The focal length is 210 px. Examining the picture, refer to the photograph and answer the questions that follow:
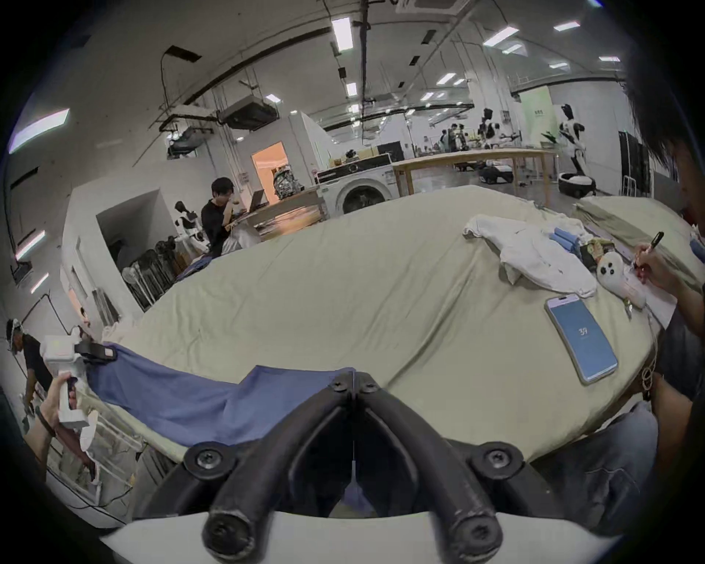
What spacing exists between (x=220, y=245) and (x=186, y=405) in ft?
6.562

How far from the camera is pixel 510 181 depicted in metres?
3.032

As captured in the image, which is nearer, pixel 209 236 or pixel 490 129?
pixel 209 236

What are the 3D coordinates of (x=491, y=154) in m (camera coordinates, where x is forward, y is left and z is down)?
(1.262, -1.146, -1.060)

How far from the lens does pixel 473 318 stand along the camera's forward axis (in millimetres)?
281

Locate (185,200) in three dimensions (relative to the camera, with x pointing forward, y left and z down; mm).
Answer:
(4073, 4410, -2152)

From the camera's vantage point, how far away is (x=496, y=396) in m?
0.178

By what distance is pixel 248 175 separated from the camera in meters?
5.723

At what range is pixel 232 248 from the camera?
1.829 meters

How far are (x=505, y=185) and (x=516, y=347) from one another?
4.405 meters

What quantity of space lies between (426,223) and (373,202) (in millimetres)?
1082

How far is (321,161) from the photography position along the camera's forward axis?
6.176m

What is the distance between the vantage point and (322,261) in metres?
0.627

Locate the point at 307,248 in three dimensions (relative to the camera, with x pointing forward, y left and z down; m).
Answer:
(0.787, 0.175, -0.131)

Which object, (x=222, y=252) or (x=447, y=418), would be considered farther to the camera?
(x=222, y=252)

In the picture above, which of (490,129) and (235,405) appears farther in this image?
(490,129)

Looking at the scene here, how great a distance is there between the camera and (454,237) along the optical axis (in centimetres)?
50.7

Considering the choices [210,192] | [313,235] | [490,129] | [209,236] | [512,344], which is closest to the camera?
[512,344]

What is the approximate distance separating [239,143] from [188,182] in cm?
222.5

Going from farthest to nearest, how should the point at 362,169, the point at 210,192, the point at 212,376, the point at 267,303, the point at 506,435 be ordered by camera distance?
the point at 210,192 → the point at 362,169 → the point at 267,303 → the point at 212,376 → the point at 506,435

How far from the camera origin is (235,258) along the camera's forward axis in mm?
1049

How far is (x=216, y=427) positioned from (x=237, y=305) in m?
0.384

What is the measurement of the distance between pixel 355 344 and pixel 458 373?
0.161 metres
